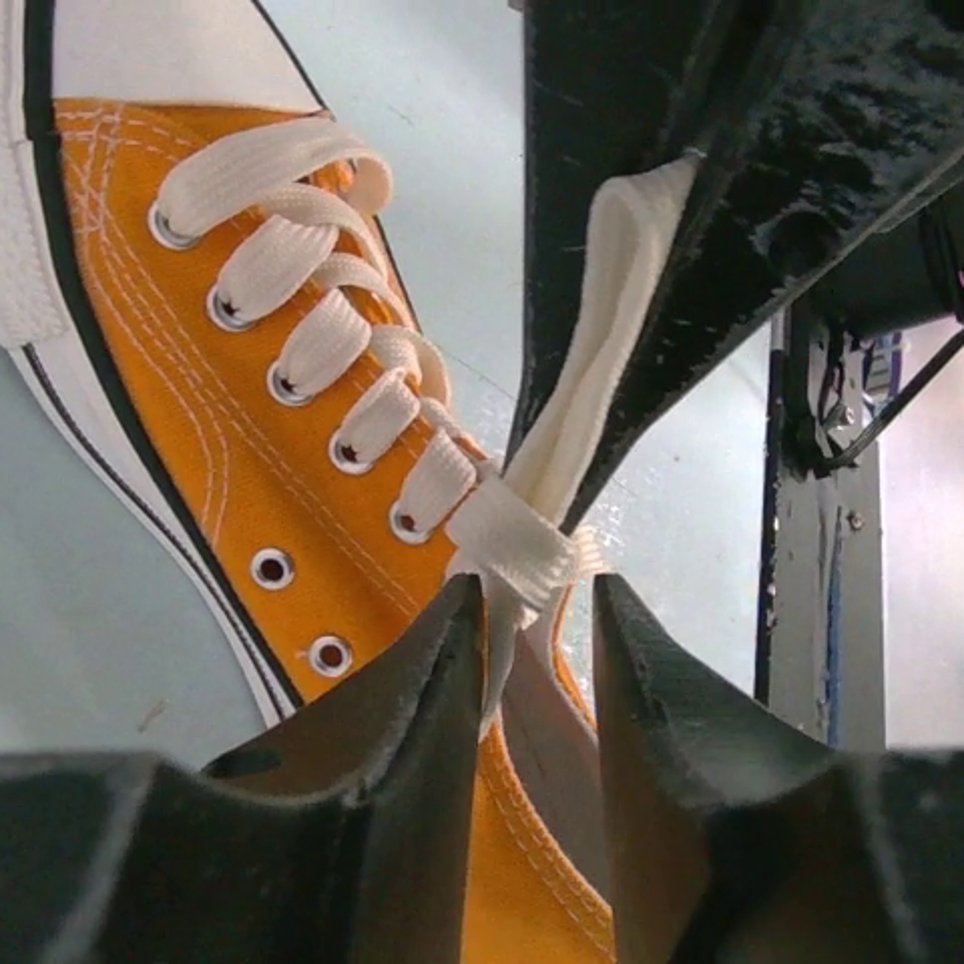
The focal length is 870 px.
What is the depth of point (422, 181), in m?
0.27
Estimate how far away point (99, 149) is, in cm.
14.7
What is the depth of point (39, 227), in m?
0.15
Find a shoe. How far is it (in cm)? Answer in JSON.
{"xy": [167, 195], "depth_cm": 14.8}
